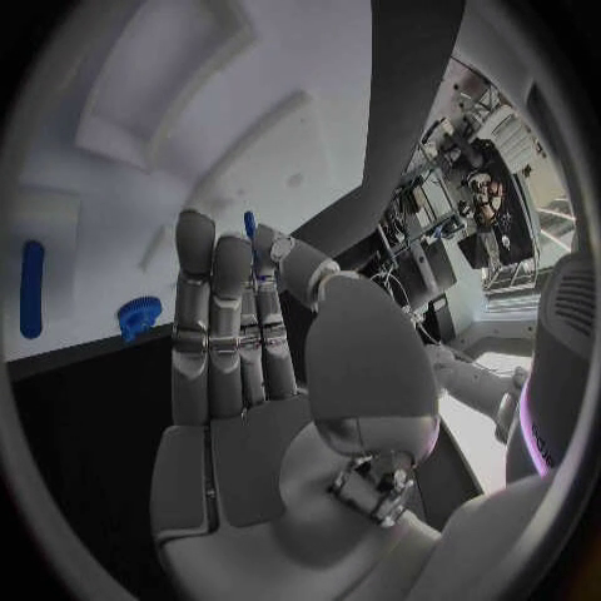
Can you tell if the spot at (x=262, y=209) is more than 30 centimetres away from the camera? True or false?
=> False
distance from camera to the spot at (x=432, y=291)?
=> Estimated at 99.1 centimetres.
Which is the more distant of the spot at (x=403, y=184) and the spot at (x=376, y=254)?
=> That's the spot at (x=376, y=254).
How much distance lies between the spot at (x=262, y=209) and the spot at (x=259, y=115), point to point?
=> Approximately 8.6 centimetres.
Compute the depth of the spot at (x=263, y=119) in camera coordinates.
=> It's roughly 8.0 centimetres from the lens.
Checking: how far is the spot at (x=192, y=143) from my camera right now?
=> The camera is 6.9 centimetres from the spot at (x=192, y=143).
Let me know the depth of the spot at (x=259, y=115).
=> Maybe 7.6 centimetres.
